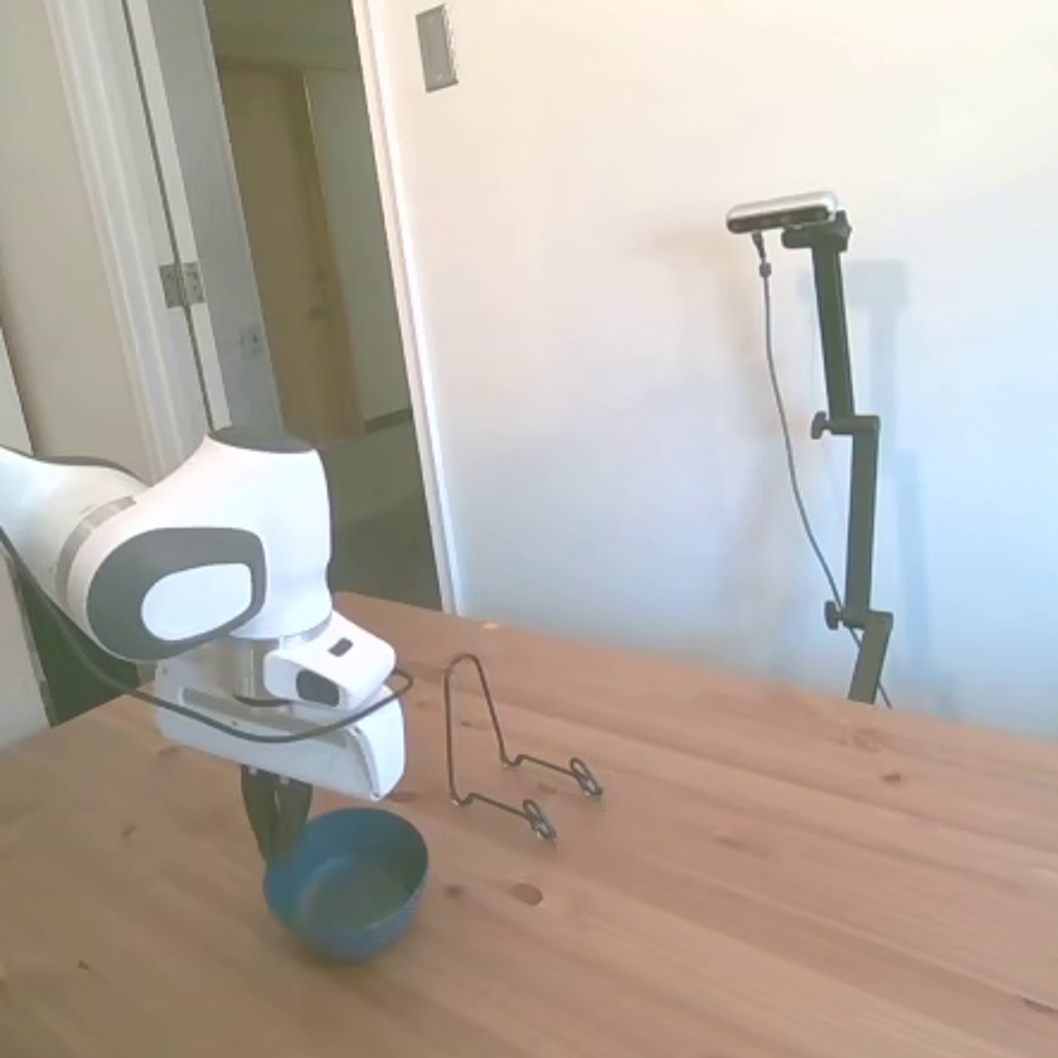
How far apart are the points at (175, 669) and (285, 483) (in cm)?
19.5
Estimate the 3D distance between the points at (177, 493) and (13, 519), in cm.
11.9
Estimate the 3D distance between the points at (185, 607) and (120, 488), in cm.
10.3
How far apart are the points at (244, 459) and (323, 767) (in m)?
0.232
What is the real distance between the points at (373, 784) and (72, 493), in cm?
28.0
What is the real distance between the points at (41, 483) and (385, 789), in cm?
30.7
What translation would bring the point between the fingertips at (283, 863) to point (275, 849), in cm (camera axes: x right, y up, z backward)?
-0.3, 1.5, 1.0
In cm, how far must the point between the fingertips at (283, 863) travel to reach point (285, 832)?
4.4
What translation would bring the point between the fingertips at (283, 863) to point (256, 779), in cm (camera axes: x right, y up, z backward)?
-1.3, 7.5, 3.1
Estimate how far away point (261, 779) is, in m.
0.706
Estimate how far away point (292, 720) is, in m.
0.670
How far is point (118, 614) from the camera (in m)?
0.542
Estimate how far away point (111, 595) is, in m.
0.539
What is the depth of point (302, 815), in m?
0.720
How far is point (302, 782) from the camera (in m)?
0.692
